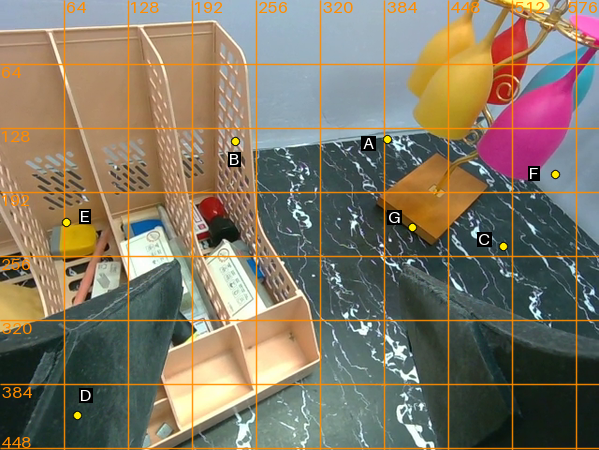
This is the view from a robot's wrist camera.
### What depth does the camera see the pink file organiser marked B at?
17.5 inches.

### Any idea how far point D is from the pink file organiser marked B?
15.6 inches.

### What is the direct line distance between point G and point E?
20.7 inches.

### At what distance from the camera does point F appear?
30.6 inches.

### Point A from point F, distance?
14.5 inches.

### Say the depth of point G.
24.4 inches.

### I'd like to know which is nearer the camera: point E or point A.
Point E.

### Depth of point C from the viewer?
25.1 inches.

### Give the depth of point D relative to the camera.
3.1 inches.

